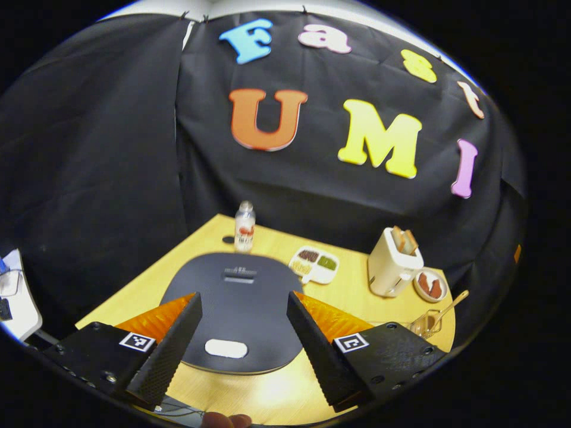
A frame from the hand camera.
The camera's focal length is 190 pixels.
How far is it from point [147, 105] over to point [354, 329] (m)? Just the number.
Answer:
0.897
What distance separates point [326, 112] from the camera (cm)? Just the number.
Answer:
59.1
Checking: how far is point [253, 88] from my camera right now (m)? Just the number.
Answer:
0.572
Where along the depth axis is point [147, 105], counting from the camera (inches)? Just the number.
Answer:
19.0
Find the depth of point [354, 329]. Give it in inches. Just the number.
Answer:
3.4
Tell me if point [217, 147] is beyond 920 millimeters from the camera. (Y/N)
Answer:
N
